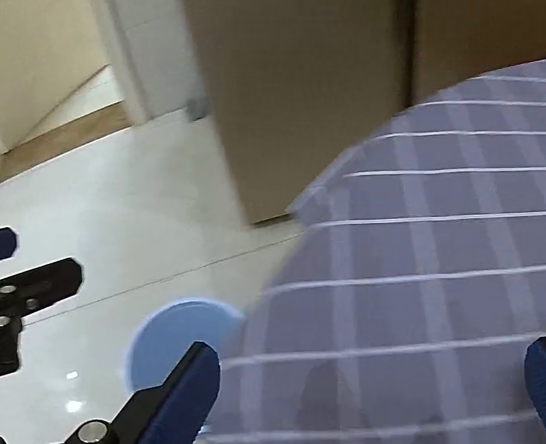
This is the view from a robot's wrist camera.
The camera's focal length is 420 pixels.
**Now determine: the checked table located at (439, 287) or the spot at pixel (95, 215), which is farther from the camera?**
spot at pixel (95, 215)

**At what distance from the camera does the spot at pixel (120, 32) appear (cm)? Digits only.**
134.6

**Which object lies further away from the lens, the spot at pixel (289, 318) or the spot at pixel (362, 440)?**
spot at pixel (289, 318)

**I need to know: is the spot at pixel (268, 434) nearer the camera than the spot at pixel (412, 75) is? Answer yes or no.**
yes

